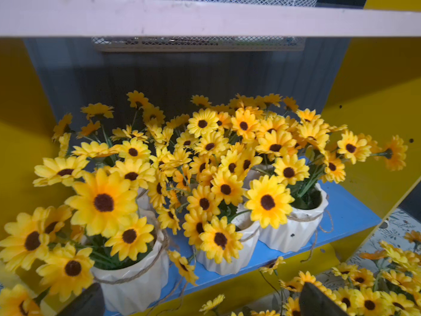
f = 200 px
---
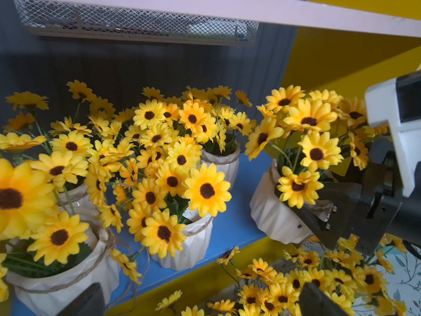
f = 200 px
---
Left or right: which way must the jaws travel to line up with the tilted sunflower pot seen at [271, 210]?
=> Right
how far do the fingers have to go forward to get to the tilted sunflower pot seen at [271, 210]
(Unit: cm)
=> About 15.4 cm
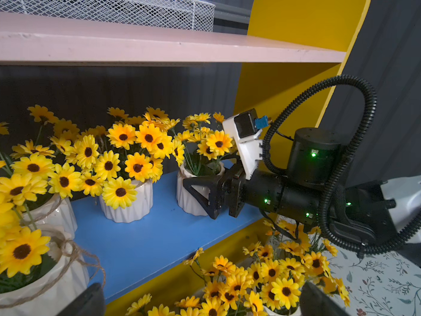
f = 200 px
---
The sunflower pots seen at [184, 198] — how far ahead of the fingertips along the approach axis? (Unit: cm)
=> About 25.2 cm
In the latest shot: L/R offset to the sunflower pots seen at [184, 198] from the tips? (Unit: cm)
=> Left 3.1 cm
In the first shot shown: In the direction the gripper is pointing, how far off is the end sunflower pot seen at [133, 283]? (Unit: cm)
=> About 6.9 cm
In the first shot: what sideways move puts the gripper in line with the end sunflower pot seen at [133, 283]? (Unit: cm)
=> Left 6.6 cm
